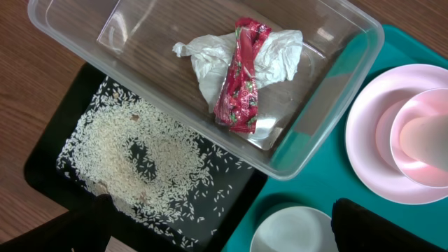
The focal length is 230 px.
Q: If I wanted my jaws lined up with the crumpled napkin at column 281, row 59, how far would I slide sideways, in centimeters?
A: 6.7 centimeters to the right
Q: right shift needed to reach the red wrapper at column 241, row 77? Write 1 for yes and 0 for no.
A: 1
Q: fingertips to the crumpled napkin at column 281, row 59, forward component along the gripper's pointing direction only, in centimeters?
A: about 21.0 centimeters
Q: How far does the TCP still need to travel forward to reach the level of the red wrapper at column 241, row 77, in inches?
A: about 7.4 inches
